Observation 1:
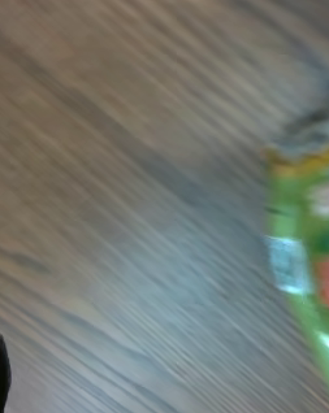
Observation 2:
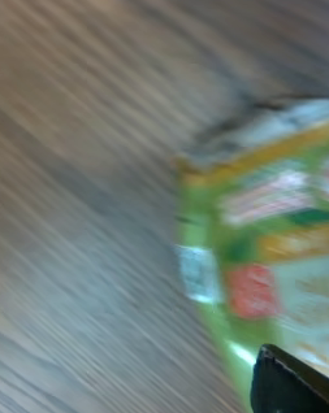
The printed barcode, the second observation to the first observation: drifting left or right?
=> Right
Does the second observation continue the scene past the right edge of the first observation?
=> Yes
